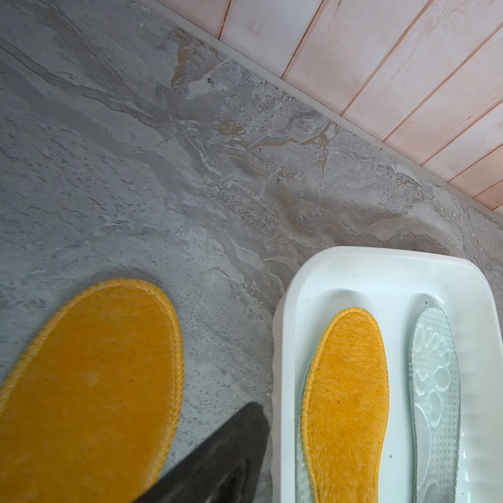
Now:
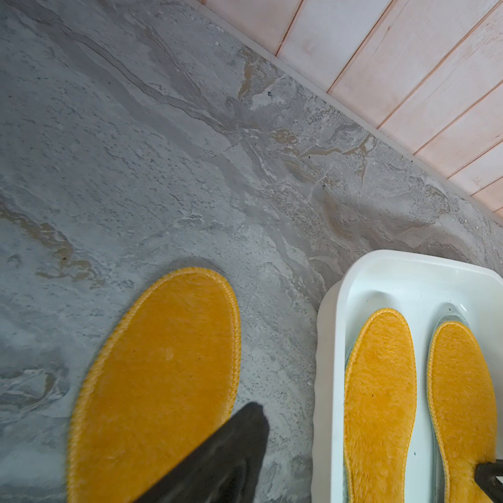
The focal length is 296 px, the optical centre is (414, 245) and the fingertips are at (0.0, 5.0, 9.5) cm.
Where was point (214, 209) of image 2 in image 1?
[145, 213]
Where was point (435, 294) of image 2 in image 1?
[410, 288]
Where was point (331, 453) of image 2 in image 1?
[281, 471]
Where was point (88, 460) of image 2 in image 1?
out of view
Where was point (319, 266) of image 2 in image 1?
[276, 267]
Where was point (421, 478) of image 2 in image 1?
[398, 481]
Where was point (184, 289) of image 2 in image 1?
[108, 305]
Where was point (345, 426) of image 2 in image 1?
[309, 438]
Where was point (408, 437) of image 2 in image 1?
[380, 442]
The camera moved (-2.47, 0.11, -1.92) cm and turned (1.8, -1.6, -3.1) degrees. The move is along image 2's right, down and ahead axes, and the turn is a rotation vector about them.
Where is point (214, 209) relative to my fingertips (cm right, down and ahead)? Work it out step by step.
In image 1: (145, 213)
Lens distortion: small
With the camera's turn undone = (145, 213) rotated by (-1.8, 1.6, 3.1) degrees = (162, 209)
Parallax in x = 162 − 214 = -52 px
Pixels from centre = 162 − 414 = -252 px
Depth = (focal length × move right − pixels from centre × move ahead) / parallax = (296 × (-2.47) − (-252) × (-1.92)) / (-52) = (-731.12 − 483.84) / (-52) = -1214.96 / (-52) = 23.4 cm
Right of the camera ≈ -15.8 cm
Down from the camera ≈ -2.6 cm
From the fingertips = (right, down, depth) − fingertips = (-15.8, -2.6, 23.4) − (0.0, 5.0, 9.5) = (-15.8, -7.6, 13.9) cm
Between the fingers? no
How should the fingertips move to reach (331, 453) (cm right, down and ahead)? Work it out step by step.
In image 1: (281, 471)
Lens distortion: small
With the camera's turn undone = (281, 471) rotated by (-1.8, 1.6, 3.1) degrees = (275, 476)
Parallax in x = 275 − 331 = -56 px
Pixels from centre = 275 − 414 = -139 px
Depth = (focal length × move right − pixels from centre × move ahead) / parallax = (296 × (-2.47) − (-139) × (-1.92)) / (-56) = (-731.12 − 266.88) / (-56) = -998 / (-56) = 17.8 cm
Right of the camera ≈ -5.0 cm
Down from the camera ≈ 11.7 cm
From the fingertips = (right, down, depth) − fingertips = (-5.0, 11.7, 17.8) − (0.0, 5.0, 9.5) = (-5.0, 6.7, 8.3) cm
Between the fingers? no
